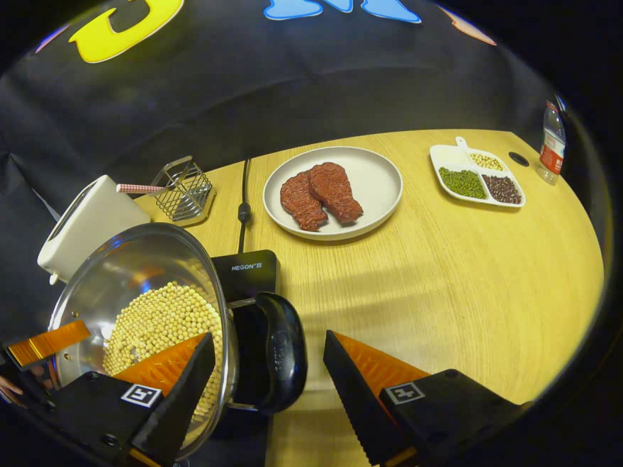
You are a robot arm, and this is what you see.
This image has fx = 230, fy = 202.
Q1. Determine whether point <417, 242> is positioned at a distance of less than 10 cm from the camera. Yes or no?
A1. no

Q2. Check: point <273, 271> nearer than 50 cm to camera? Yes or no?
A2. yes

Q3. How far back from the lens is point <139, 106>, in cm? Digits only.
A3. 31.1

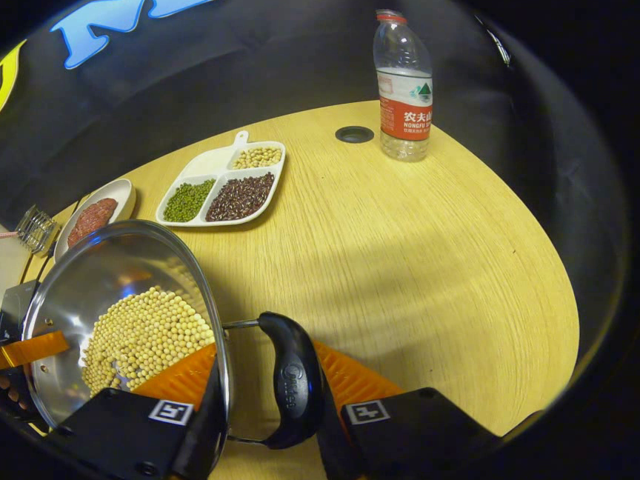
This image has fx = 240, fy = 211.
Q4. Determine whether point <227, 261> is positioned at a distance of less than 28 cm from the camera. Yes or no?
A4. yes

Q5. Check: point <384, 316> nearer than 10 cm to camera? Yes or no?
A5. no

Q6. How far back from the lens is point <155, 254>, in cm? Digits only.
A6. 15.9

